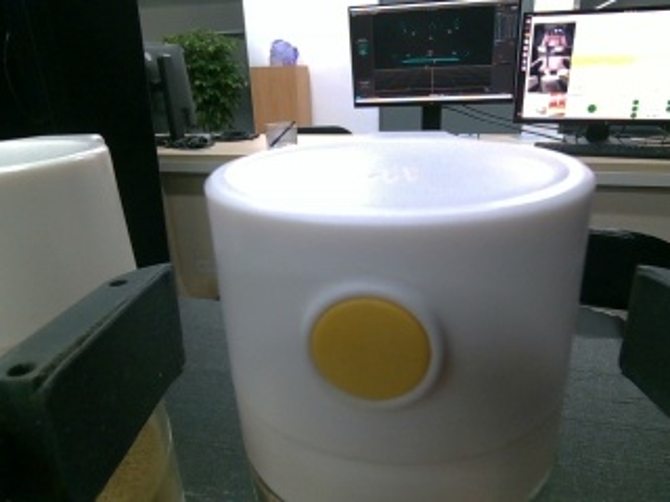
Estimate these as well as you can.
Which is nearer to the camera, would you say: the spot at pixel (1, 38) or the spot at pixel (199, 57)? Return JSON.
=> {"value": "spot at pixel (1, 38)"}
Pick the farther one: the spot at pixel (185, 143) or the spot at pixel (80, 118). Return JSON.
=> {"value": "spot at pixel (185, 143)"}
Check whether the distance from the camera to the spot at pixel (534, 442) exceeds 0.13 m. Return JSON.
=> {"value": false}
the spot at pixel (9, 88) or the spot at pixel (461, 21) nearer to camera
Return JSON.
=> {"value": "spot at pixel (9, 88)"}
